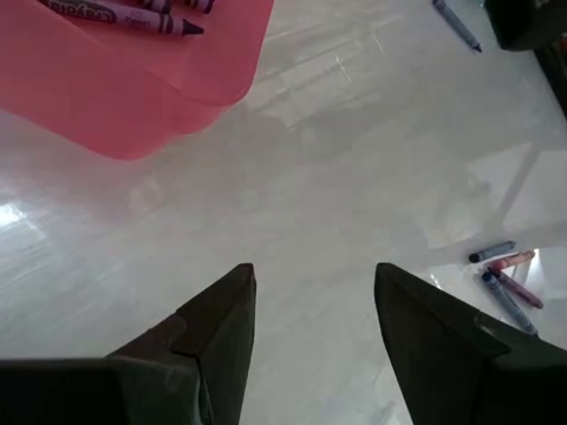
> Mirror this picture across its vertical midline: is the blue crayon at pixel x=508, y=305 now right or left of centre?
left
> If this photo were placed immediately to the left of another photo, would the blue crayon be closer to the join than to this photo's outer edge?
yes
